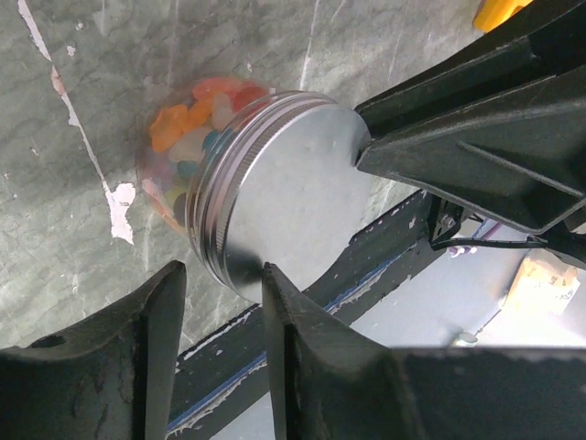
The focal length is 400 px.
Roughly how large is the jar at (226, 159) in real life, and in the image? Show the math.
Actual size: about 10.0 cm
Opposite edges: (156, 116), (351, 236)
Size in the image = sqrt((351 - 156)^2 + (236 - 116)^2) = 229 px
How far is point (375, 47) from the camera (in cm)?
23.2
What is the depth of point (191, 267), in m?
0.23
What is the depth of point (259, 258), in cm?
14.5
